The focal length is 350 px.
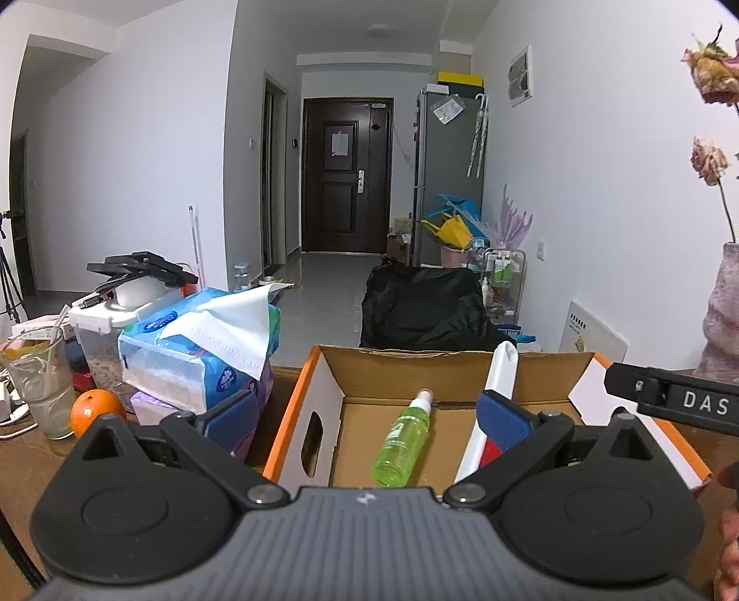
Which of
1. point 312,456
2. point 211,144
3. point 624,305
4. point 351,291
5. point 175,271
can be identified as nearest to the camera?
point 312,456

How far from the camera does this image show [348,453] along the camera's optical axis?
0.30 meters

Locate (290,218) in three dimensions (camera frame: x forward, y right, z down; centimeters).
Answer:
(411.1, -96.1, -111.0)

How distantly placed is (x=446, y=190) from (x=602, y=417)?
2.62 metres

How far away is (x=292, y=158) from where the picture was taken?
3.90m

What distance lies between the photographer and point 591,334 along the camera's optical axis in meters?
1.08

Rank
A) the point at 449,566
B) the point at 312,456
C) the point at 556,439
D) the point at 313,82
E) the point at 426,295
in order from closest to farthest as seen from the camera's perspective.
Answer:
the point at 449,566 → the point at 556,439 → the point at 312,456 → the point at 426,295 → the point at 313,82

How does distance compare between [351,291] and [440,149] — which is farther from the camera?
[351,291]

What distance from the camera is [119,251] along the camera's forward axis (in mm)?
2400

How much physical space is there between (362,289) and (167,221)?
1815mm

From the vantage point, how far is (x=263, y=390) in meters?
0.34

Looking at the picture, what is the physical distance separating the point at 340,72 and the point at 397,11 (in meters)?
1.54

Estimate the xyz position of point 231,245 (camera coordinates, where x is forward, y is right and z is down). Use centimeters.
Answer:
(253.1, -107.1, -48.9)

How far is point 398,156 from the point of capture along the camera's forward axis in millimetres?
4174

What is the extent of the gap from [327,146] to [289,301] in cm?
244.8

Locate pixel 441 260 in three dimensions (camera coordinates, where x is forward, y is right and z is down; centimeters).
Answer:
(260.6, 56.7, -36.7)

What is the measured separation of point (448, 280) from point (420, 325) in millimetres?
219

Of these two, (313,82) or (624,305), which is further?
(313,82)

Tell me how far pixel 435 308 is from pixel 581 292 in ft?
2.01

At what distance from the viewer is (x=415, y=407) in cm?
31.9

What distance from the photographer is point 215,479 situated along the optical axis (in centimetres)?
6.3

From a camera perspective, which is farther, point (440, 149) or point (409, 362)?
point (440, 149)

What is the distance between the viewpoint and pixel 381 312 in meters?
1.34
